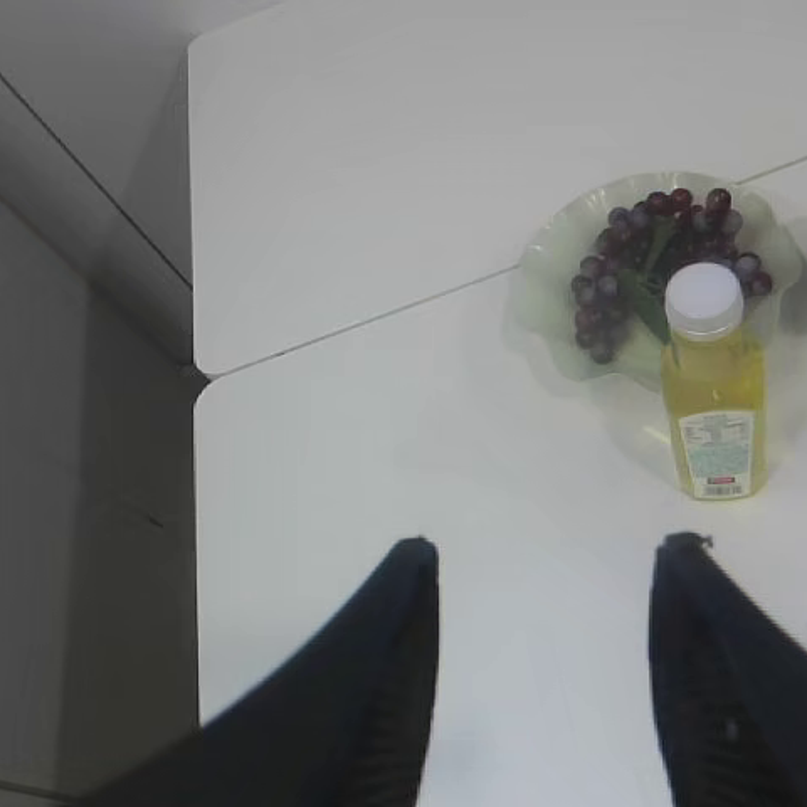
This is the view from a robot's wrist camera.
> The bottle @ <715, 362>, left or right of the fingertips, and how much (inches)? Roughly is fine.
About 4 inches right, I think.
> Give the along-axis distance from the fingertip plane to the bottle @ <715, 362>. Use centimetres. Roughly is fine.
Still 33 centimetres.
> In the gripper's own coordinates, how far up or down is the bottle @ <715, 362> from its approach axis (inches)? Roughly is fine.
Move 3 inches down.
